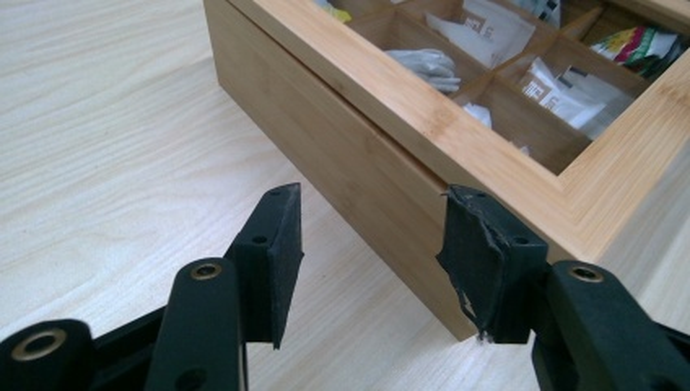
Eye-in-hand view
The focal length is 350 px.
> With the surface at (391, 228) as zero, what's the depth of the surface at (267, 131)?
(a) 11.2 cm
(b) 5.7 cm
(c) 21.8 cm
b
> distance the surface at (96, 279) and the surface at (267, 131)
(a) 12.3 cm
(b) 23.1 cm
a
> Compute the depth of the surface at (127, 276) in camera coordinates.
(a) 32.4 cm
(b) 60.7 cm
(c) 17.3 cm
c
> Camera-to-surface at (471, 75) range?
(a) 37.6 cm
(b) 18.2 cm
b
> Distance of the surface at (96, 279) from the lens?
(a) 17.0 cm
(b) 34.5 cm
a
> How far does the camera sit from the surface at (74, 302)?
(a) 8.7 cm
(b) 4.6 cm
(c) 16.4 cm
c
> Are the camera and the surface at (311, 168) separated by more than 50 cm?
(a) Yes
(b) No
b
